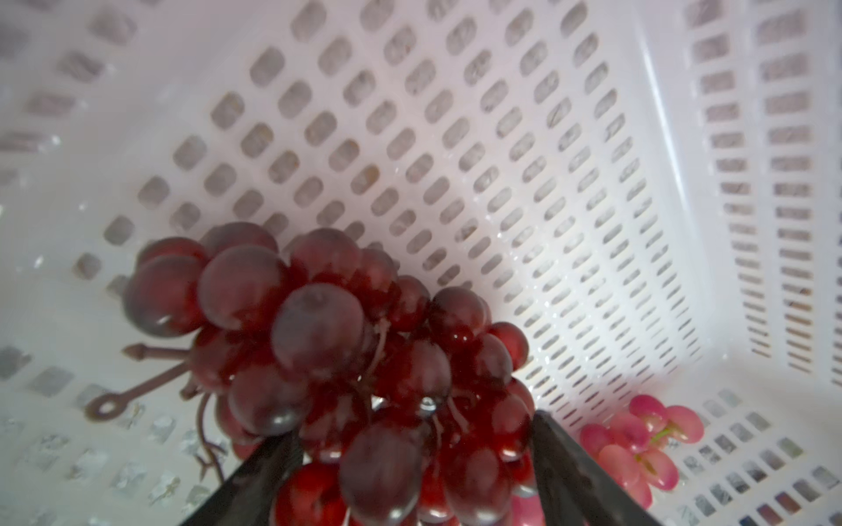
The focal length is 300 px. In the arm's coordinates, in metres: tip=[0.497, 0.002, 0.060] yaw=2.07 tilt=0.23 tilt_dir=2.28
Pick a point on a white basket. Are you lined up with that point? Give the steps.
White basket: pixel (586, 158)
Spot straight below the gripper: (398, 346)
Offset right in the picture ~ 0.074 m
Offset up in the picture ~ 0.070 m
Picture right, in the arm's axes = (cos(yaw), sin(yaw)) = (cos(2.07), sin(2.07)) = (-0.479, 0.878)
Picture up, in the arm's axes = (-sin(yaw), cos(yaw)) = (-0.878, -0.479)
Move = offset right * picture right + offset up * picture up = 0.074 * (-0.479, 0.878) + 0.070 * (-0.878, -0.479) = (-0.097, 0.031) m
Target = tip + move = (0.497, 0.002) + (-0.097, 0.031) = (0.400, 0.033) m
Length of the move = sqrt((-0.097)**2 + 0.031**2) = 0.102 m
Lined up (within 0.02 m)? 0.102 >= 0.02, so no
